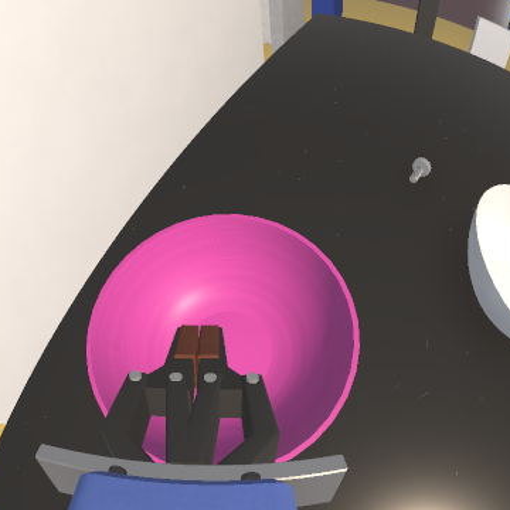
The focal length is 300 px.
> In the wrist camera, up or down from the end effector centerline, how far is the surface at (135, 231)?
Offset is 23 mm up.
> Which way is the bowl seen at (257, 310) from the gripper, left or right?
From what I can see, right.
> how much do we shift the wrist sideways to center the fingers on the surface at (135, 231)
Something like 68 mm to the left.
